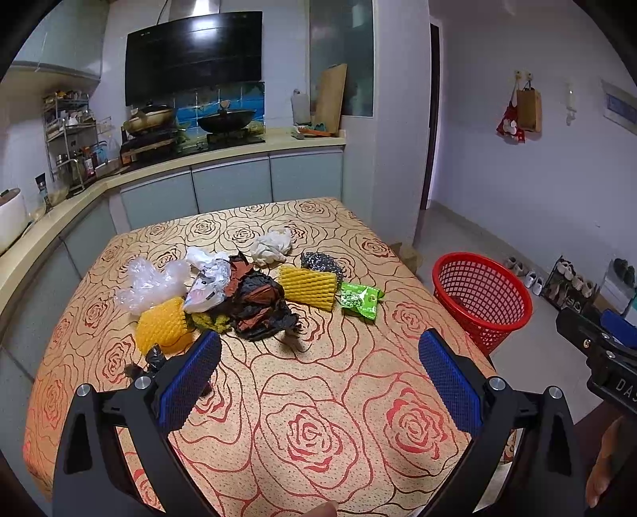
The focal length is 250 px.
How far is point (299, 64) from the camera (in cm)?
123.4
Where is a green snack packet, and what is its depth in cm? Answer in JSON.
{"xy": [360, 298], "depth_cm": 30.5}
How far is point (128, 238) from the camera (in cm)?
50.1
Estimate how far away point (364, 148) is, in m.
0.99
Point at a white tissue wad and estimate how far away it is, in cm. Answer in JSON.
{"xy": [273, 247], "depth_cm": 38.6}
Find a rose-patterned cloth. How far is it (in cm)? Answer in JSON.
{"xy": [318, 429], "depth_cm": 18.6}
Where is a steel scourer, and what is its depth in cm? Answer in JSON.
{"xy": [320, 262], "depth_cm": 33.3}
